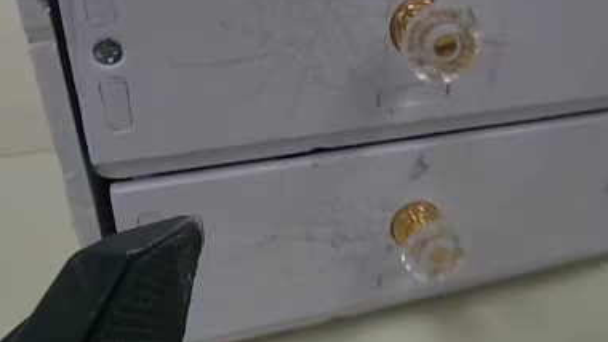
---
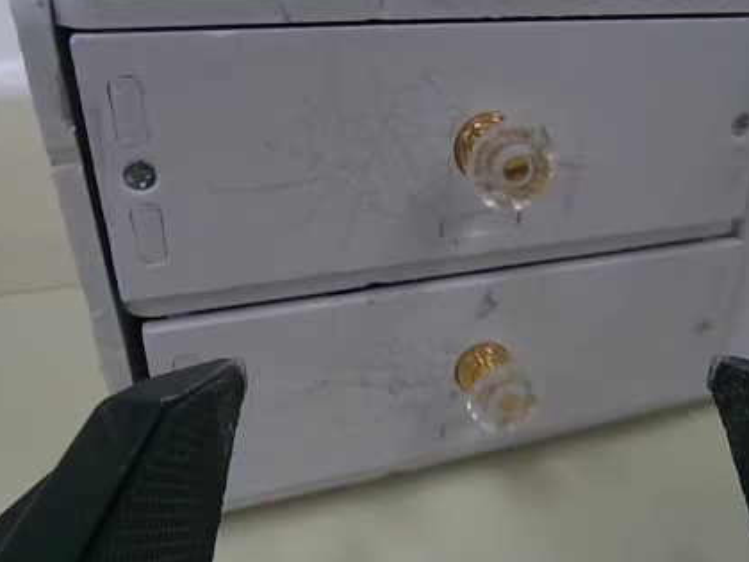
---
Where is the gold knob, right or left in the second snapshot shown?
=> right
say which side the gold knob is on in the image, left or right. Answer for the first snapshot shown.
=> right
